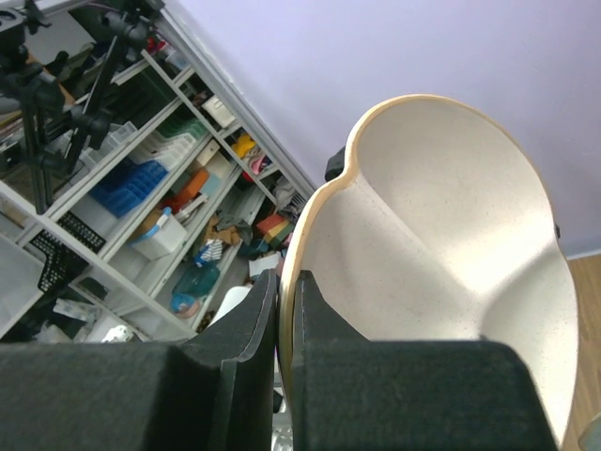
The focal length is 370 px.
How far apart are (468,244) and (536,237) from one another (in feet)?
0.129

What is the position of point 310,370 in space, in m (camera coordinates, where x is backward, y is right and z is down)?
(-0.032, 0.001, 0.012)

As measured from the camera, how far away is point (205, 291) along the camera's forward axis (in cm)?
223.0

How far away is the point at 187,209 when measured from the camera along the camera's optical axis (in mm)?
2354

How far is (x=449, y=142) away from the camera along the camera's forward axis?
20.6cm

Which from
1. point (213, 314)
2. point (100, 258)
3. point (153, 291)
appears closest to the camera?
point (100, 258)

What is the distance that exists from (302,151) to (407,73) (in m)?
0.273

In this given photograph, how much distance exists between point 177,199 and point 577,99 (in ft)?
7.340

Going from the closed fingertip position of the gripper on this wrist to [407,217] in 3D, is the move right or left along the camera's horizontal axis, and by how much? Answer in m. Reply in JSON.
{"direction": "right", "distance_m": 0.064}

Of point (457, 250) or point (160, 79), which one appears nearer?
point (457, 250)

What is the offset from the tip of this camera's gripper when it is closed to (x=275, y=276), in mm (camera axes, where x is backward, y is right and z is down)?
(18, -4, -2)

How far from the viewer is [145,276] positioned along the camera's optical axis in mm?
2166

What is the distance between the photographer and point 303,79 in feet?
2.307

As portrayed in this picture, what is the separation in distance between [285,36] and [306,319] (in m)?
0.676

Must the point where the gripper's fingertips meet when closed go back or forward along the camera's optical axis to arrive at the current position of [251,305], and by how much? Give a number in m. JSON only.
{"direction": "back", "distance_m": 0.048}

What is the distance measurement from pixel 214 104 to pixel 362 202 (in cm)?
230.7

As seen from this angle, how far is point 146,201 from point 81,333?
888 mm

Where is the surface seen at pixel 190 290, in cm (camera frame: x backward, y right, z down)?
(-228.7, -70.1, 39.3)

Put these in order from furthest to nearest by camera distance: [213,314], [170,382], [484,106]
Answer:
[213,314] → [484,106] → [170,382]

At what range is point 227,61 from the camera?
0.720 metres

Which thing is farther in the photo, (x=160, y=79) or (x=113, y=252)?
(x=160, y=79)

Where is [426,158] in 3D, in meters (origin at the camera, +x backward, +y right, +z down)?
(-0.206, 0.069, -0.039)

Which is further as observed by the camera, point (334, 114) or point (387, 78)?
point (334, 114)

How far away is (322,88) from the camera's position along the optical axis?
0.706m

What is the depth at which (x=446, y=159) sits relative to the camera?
0.688 ft

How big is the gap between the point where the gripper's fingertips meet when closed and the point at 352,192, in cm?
5.3

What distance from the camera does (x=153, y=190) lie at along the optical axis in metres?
2.230
